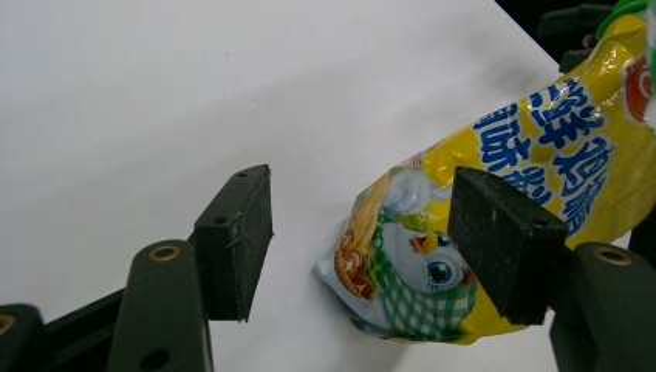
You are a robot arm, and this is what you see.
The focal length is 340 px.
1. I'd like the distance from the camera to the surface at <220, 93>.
0.244 metres
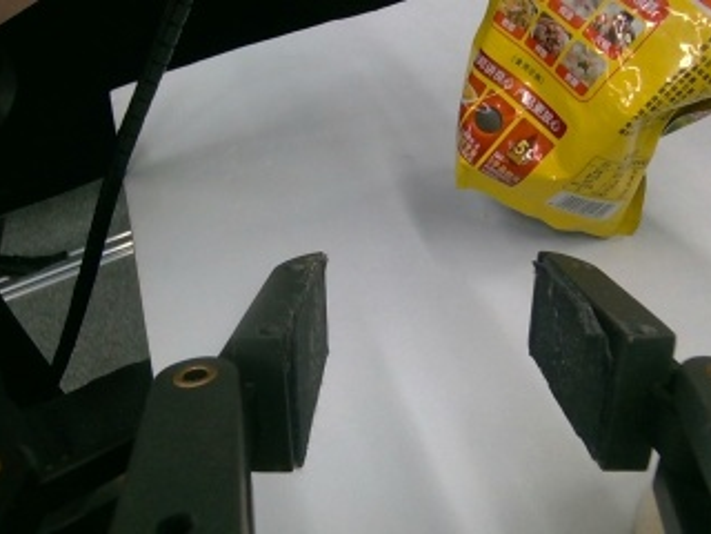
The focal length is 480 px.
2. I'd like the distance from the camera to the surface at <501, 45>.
0.178 metres
